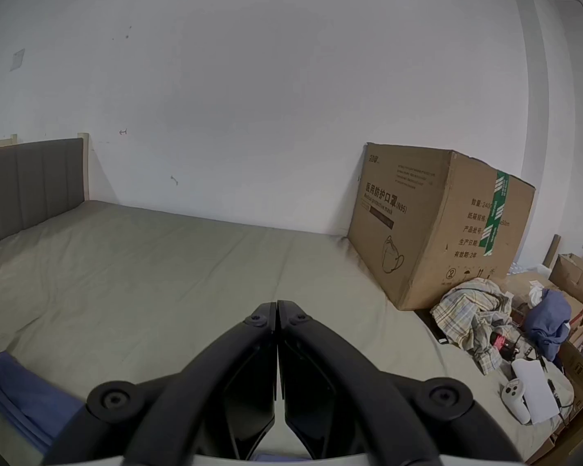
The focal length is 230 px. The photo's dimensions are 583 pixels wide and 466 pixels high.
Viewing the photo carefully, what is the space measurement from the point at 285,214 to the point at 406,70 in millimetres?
957

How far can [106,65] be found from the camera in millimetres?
734

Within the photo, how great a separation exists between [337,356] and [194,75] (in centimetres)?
116.5

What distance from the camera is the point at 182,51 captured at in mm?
775

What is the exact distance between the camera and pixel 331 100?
926mm

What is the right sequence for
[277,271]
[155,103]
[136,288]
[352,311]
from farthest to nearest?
[155,103], [277,271], [352,311], [136,288]

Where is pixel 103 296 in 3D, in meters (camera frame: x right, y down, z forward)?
(-0.463, 0.177, 0.446)

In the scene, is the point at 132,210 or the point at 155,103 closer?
the point at 155,103

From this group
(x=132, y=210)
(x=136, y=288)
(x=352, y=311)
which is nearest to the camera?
(x=136, y=288)

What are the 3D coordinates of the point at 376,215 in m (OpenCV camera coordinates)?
(0.345, -0.065, 0.902)

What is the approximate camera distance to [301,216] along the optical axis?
1.135m

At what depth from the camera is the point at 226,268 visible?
0.726 meters

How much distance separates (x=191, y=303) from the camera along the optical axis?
1.759 feet

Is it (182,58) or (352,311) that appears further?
(182,58)

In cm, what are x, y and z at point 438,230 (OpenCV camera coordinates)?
(40.4, 0.5, 55.9)

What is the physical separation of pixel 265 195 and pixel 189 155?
1.346 ft

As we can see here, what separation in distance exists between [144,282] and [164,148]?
2.318 ft

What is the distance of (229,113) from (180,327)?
879 mm

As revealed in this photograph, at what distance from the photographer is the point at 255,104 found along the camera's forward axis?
915 mm

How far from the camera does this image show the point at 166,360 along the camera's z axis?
0.366 metres

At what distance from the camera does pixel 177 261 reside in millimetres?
690

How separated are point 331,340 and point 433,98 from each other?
132.4 cm

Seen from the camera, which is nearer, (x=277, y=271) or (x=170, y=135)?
(x=277, y=271)
